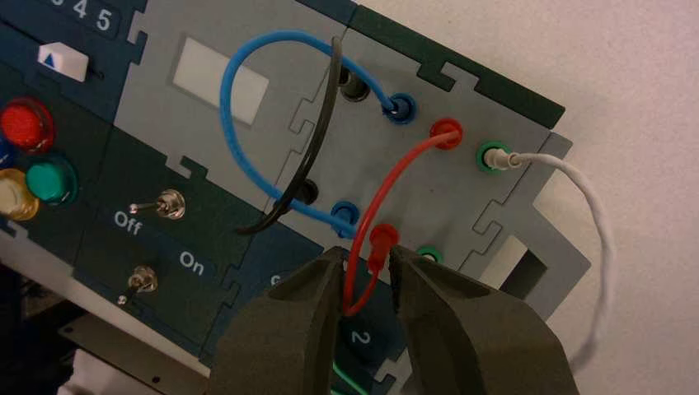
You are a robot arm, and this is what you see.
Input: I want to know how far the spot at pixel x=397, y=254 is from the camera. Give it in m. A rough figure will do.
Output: The depth is 0.13 m.
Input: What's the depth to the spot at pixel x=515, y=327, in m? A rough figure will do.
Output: Looks like 0.07 m.
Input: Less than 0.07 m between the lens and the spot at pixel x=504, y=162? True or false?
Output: False.
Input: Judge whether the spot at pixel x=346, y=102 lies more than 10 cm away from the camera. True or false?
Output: True.
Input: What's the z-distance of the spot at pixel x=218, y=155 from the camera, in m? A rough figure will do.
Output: About 0.18 m from the camera.
